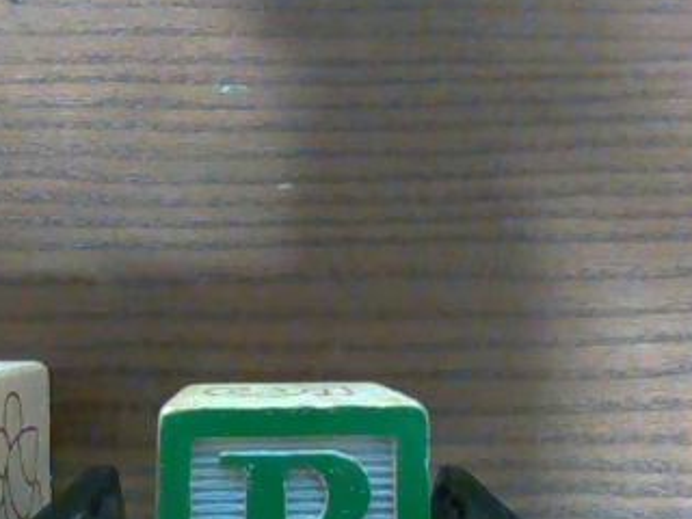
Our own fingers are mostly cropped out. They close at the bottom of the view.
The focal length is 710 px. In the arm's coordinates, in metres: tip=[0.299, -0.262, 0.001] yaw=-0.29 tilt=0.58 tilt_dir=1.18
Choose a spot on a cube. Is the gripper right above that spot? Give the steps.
Cube: pixel (295, 515)
Going straight down, the gripper lands at: (262, 509)
Error right in the image ≈ 0.002 m
Error up in the image ≈ 0.004 m
Image right, in the arm's axes = (cos(yaw), sin(yaw)) = (cos(-0.29), sin(-0.29)) = (0.958, -0.286)
Image up, in the arm's axes = (-sin(yaw), cos(yaw)) = (0.286, 0.958)
Move = error right × image right + error up × image up = 0.002 × (0.958, -0.286) + 0.004 × (0.286, 0.958) = (0.003, 0.003) m
Target = tip + move = (0.299, -0.262) + (0.003, 0.003) = (0.302, -0.259) m
Length of the move = √(0.003² + 0.003²) = 0.004 m
Lined up (within 0.02 m)? 0.004 < 0.02, so yes
